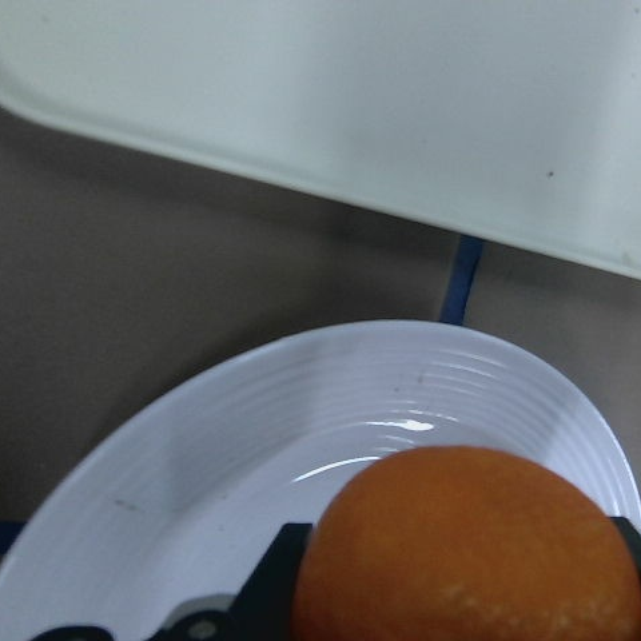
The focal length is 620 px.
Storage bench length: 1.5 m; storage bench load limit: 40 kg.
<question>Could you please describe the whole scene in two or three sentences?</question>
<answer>An orange fruit is close to the camera, with dark gripper parts on either side of it and a white plate with ridged rings behind it. A large white, tray-like object with a rounded corner fills the top of the view. The surface beneath is brownish-grey, with a narrow blue strip visible between the plate and the tray-like object.</answer>
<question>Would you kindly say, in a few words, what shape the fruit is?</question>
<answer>Round, like a ball</answer>
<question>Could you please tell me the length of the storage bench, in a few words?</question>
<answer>1.5 m</answer>
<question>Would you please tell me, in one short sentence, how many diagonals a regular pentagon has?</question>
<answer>A regular pentagon has five diagonals.</answer>
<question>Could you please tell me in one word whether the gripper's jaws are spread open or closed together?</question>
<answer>Open</answer>
<question>How far does the orange at pixel (469, 548) sit from the gripper fingertips?</question>
<answer>The gap is 3.0 cm.</answer>
